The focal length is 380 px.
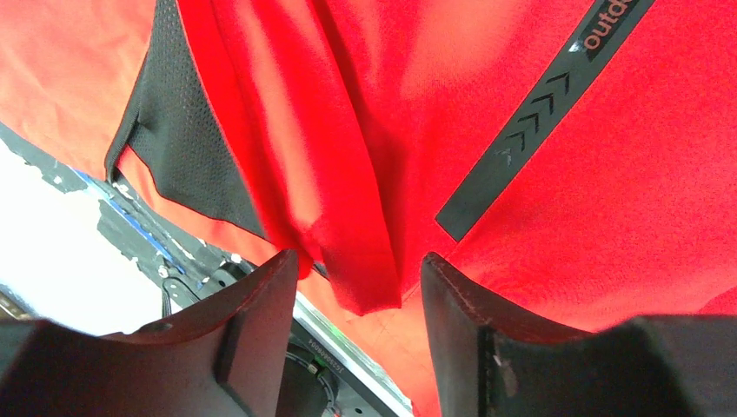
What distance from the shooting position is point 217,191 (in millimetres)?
227

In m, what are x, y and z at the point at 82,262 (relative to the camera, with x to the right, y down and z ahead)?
(-0.267, 0.047, 0.352)

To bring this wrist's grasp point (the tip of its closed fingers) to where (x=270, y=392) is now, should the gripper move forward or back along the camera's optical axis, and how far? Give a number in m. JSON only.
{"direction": "back", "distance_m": 0.040}

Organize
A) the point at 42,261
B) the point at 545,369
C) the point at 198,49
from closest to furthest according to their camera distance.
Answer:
the point at 545,369 → the point at 198,49 → the point at 42,261

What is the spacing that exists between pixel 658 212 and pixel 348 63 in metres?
0.125

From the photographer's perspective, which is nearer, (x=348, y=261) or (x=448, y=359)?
(x=448, y=359)

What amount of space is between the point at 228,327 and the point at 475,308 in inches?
2.14

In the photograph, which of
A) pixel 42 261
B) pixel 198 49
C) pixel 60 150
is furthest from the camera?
pixel 42 261

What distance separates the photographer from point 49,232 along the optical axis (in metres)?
0.347

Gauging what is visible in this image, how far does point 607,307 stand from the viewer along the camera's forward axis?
0.141 meters

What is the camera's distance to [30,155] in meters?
0.296

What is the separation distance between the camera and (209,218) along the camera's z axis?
0.784 ft

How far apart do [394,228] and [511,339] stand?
0.122 metres

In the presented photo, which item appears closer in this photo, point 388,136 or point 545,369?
point 545,369

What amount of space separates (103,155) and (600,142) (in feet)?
0.922

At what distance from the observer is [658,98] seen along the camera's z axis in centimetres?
11.6

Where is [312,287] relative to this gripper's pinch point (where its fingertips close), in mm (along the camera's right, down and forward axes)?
(-30, 29, 89)

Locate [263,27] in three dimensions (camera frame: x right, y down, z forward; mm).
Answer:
(-37, -68, 137)

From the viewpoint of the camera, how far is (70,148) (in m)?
0.251

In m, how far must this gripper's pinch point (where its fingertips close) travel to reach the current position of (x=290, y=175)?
0.042

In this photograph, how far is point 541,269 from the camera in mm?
151

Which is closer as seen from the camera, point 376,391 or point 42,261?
point 376,391

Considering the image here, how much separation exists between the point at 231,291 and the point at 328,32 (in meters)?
0.108

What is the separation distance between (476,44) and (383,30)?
0.117ft

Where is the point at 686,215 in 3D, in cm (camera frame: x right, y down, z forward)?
(10.5, 0.1, 12.1)

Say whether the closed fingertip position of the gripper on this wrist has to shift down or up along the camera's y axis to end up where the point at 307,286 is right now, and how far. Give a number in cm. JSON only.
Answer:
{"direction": "down", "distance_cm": 2.9}

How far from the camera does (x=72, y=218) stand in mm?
318
